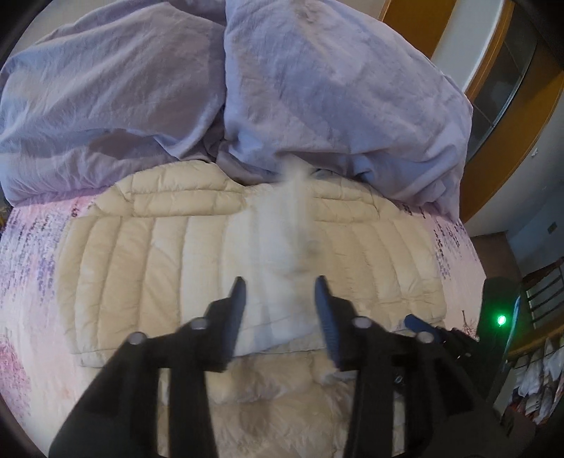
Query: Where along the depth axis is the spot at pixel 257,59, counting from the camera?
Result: 20.8 cm
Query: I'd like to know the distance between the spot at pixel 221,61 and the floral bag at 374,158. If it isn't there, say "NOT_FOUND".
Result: NOT_FOUND
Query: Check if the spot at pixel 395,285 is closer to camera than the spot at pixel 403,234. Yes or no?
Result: yes
